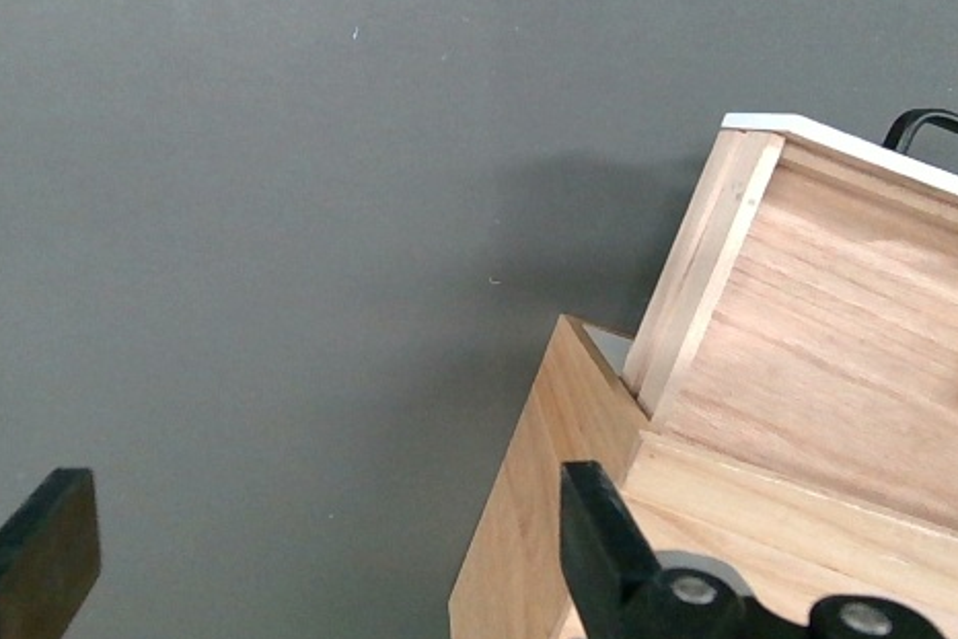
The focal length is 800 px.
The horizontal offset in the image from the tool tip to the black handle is 28.7 cm to the right.
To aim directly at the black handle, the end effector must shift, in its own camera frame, up.
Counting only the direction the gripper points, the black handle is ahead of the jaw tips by 25.7 cm.
